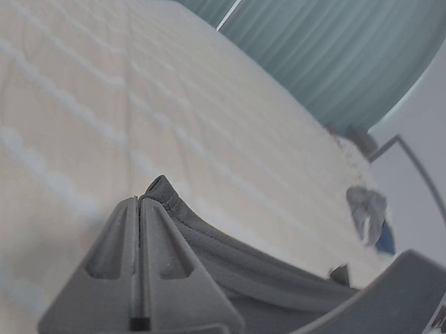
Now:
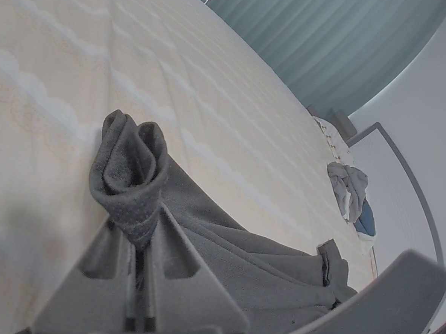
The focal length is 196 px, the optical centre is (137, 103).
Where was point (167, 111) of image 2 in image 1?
[183, 184]
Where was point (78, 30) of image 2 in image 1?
[97, 109]
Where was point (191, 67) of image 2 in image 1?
[205, 124]
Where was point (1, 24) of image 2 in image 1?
[25, 116]
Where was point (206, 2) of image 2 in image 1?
[218, 28]
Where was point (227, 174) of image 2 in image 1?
[237, 236]
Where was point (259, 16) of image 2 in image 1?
[272, 38]
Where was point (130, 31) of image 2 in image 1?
[146, 96]
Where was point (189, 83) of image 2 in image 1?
[203, 144]
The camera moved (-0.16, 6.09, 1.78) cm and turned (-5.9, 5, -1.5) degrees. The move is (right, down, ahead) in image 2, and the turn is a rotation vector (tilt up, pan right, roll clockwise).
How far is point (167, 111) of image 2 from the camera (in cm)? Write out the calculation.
Same point in image 1: (183, 184)
Lens distortion: too large to triangulate
Depth by eye ≈ 19.5 cm
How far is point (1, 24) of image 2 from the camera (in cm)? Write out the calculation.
Same point in image 1: (25, 116)
Lens distortion: too large to triangulate
Depth by eye ≈ 14.2 cm
